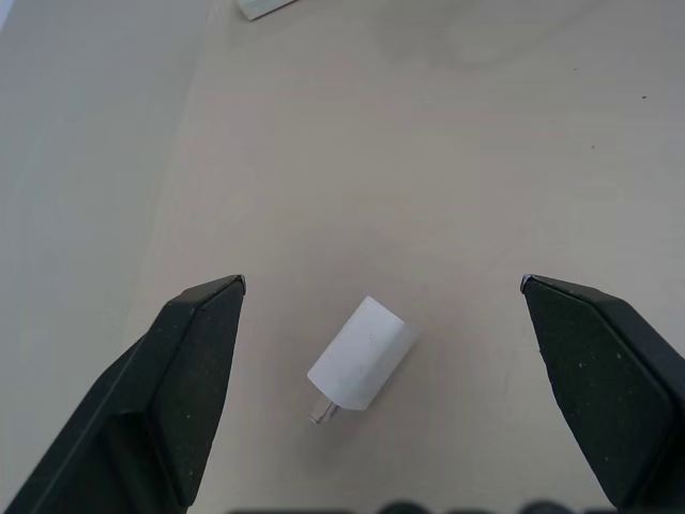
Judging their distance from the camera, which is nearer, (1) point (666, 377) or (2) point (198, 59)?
(1) point (666, 377)

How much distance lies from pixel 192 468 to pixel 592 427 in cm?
7.1

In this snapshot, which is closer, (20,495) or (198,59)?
(20,495)

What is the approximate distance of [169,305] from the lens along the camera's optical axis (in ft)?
0.246

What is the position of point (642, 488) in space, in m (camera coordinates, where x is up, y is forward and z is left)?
(-0.035, 0.063, -0.045)

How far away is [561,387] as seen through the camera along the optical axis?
3.40 inches

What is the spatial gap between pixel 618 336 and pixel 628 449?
0.68 inches

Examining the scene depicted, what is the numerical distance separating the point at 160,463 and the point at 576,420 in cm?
7.5

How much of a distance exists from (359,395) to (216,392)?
0.109 m

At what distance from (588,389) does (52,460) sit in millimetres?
85

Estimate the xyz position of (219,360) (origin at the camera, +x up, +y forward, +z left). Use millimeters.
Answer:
(-21, 86, 25)

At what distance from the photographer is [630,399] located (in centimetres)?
6.4

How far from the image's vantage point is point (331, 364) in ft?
0.606

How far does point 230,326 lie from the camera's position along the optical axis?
0.095 metres

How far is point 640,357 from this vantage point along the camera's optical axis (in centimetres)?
6.3

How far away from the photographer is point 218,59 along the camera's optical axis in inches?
14.61

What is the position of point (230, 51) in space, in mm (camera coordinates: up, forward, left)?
(182, 367, 99)

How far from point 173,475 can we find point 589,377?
0.073 meters

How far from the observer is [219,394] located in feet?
0.283

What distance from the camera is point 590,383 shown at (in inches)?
2.97
